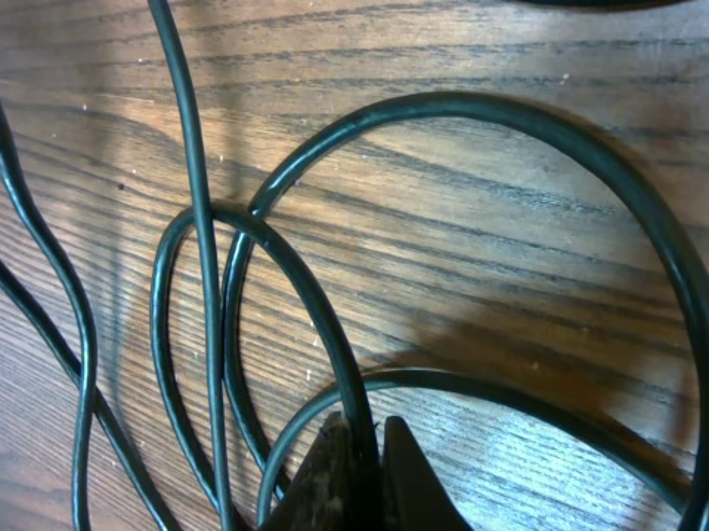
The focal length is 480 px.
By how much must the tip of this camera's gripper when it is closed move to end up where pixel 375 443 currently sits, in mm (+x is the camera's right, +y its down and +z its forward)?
(-1, -3, -11)

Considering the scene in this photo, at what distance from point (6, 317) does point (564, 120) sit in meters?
0.223

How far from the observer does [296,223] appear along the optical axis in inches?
4.71

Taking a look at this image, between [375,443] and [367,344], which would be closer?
[375,443]

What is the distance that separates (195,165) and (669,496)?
13.0 centimetres

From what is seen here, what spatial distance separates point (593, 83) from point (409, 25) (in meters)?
0.037

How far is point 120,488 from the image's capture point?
191 millimetres

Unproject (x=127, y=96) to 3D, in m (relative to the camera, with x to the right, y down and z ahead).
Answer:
(-0.064, -0.048, 0.138)

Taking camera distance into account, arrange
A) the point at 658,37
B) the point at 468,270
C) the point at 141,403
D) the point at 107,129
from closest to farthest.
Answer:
the point at 658,37
the point at 468,270
the point at 107,129
the point at 141,403

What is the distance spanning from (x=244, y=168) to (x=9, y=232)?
4.76 inches

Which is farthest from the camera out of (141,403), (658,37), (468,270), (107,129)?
(141,403)

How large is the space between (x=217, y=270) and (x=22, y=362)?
0.131m

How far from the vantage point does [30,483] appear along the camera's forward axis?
23.0 cm

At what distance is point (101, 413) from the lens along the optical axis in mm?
181

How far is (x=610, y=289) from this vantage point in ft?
0.287

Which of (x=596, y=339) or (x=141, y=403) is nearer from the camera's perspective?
(x=596, y=339)

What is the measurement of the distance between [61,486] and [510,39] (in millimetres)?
246

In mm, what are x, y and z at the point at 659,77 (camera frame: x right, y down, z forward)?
(51, -31, 76)

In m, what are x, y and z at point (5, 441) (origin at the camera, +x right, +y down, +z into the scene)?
(-0.165, 0.083, 0.233)

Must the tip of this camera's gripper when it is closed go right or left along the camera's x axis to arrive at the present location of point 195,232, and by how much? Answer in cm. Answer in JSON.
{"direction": "left", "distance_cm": 4.9}

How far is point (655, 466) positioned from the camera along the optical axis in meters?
0.091

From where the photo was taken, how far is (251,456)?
5.86 inches

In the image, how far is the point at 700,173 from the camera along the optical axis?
0.077 m

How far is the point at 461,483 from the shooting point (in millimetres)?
114

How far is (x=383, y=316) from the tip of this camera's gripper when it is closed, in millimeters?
29

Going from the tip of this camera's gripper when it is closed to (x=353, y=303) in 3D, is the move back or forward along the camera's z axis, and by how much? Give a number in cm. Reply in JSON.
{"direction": "forward", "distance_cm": 2.2}

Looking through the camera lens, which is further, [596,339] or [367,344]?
[367,344]
